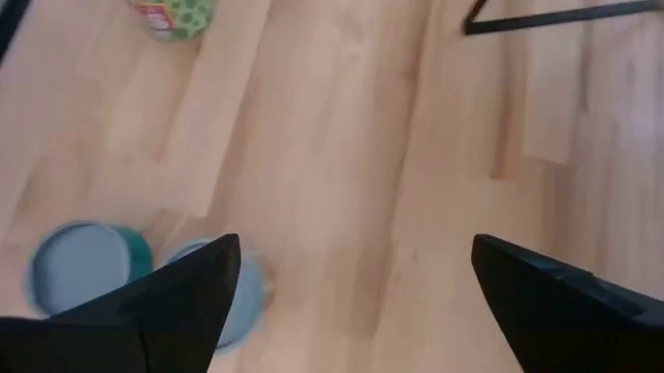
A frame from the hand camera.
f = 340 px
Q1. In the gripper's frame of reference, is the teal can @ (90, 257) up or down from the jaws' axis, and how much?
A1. Moving 0.062 meters down aligns it.

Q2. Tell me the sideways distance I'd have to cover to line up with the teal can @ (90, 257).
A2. Estimate: 0.166 meters left.

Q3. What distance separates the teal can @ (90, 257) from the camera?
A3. Depth: 0.216 meters.

